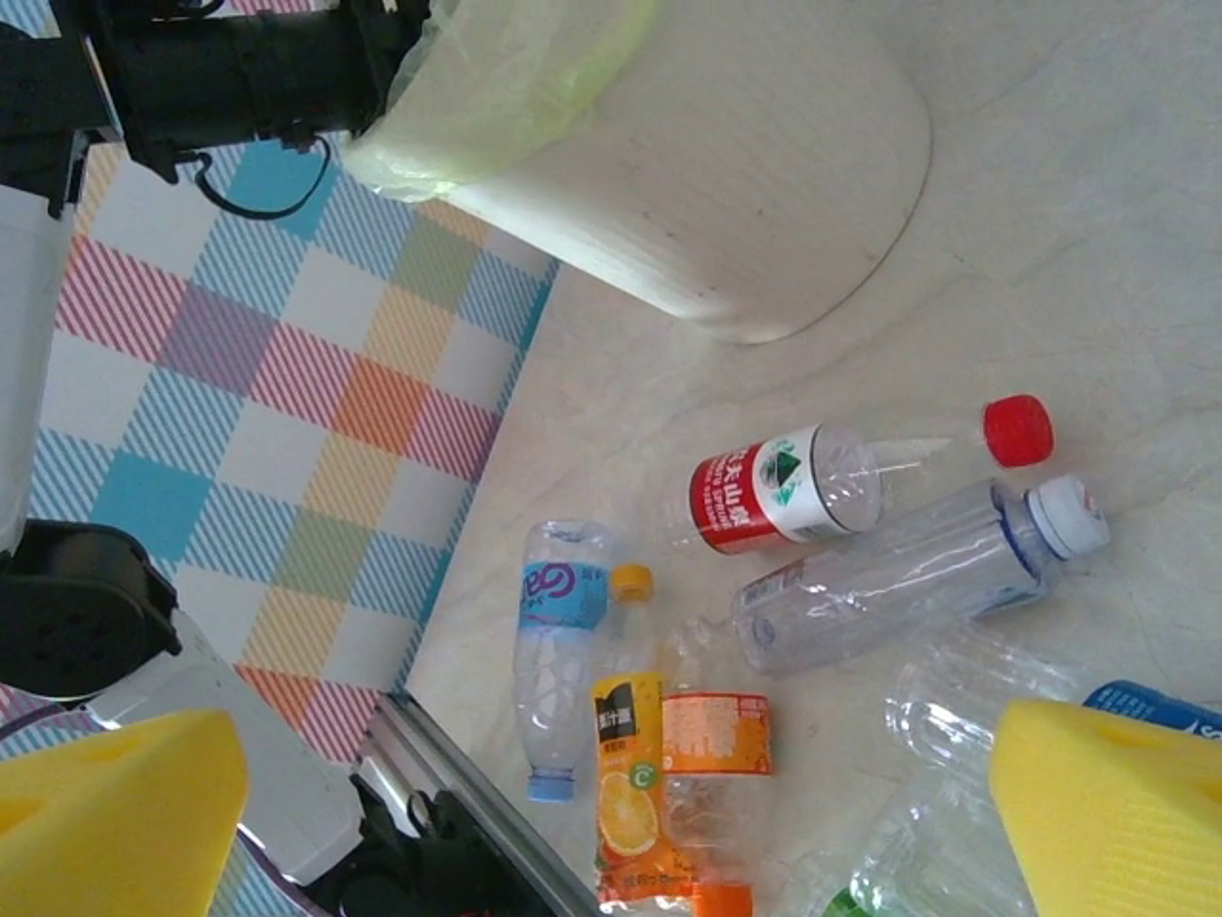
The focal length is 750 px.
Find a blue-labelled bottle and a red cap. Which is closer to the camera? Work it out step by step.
Blue-labelled bottle: pixel (569, 554), depth ~ 55.8 cm
Red cap: pixel (1020, 438), depth ~ 33.1 cm
Depths: 33.1 < 55.8
Closer to the camera: red cap
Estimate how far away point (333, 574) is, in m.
0.821
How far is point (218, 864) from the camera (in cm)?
9.0
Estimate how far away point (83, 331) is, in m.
0.675
